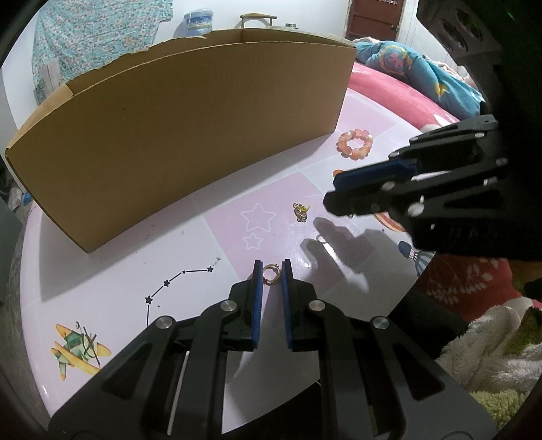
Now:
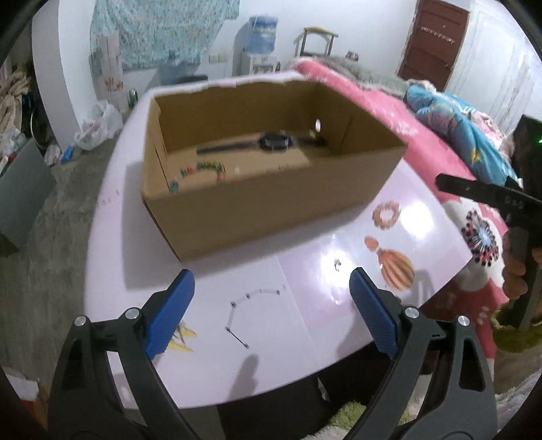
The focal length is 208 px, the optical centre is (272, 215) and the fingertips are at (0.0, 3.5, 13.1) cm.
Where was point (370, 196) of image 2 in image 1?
[327, 121]
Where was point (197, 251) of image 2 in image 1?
[104, 232]
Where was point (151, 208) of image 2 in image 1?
[15, 167]
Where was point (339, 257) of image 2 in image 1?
[300, 200]
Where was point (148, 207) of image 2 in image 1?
[12, 166]
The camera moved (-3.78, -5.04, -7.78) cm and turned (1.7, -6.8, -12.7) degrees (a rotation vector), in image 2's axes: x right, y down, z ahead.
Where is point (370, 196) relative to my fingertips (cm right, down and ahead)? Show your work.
In image 1: (327, 121)
Lens distortion: too large to triangulate
Estimated depth ≈ 28.5 cm
Right of the camera ≈ 14.5 cm
Down from the camera ≈ -2.9 cm
Offset = (right, down, depth) - fingertips = (14.5, -2.9, 28.5) - (0.0, 3.5, 13.1) = (14.5, -6.4, 15.4) cm
Would closing now pinch that exact spot? no
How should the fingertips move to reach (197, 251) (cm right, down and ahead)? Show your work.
In image 1: (104, 232)
Lens distortion: too large to triangulate
Estimated depth ≈ 20.8 cm
Right of the camera ≈ -7.9 cm
Down from the camera ≈ 3.9 cm
Offset = (right, down, depth) - fingertips = (-7.9, 3.9, 20.8) - (0.0, 3.5, 13.1) = (-7.9, 0.4, 7.7) cm
Would closing now pinch that exact spot? no
